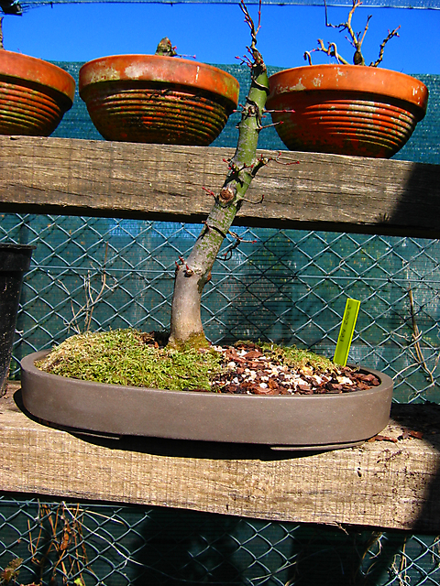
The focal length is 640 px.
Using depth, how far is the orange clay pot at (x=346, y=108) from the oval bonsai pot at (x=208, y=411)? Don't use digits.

Forty-eight centimetres.

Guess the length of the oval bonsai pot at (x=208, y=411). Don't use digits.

Forty-one centimetres.

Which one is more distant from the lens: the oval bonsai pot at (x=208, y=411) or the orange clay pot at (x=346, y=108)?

The orange clay pot.

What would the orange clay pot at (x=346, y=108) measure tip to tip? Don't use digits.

Twenty-three centimetres.

